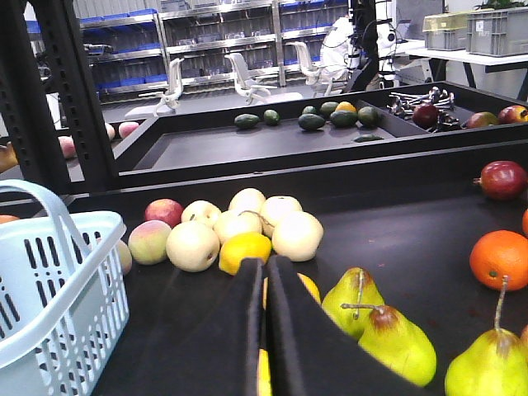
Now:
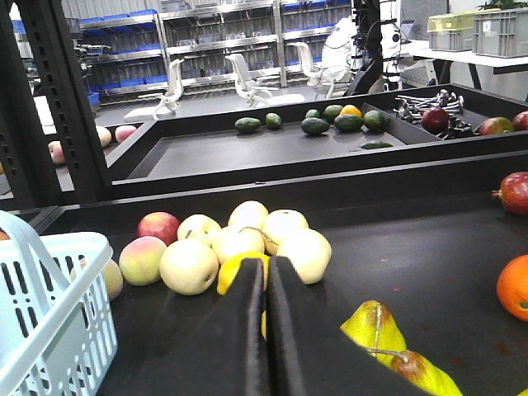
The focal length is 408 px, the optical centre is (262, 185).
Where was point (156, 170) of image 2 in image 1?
[160, 162]
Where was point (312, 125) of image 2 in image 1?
[308, 121]
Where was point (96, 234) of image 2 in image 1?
[111, 213]
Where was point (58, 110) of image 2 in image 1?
[70, 105]
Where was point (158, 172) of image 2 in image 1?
[162, 163]
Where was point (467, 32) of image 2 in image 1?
[461, 32]
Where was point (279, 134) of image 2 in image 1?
[277, 129]
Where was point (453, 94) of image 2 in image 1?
[444, 91]
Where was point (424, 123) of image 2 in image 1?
[415, 118]
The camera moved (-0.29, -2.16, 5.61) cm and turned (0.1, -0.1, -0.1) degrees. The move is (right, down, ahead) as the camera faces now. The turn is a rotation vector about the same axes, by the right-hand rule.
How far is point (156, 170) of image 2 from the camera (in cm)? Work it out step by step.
Same point in image 1: (160, 162)
Lens distortion: small
Without the rotation = (160, 162) rotated by (-0.1, 0.1, 0.1) degrees = (161, 163)
Disparity in y = 163 - 170 = -7 px, too small to triangulate
Estimated depth: about 121.0 cm
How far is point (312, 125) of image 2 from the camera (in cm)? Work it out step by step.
Same point in image 1: (308, 121)
Lens distortion: small
Without the rotation = (308, 121) rotated by (-0.1, 0.1, 0.1) degrees = (309, 122)
Disparity in x = 309 - 312 = -3 px, too small to triangulate
Estimated depth: about 136.5 cm
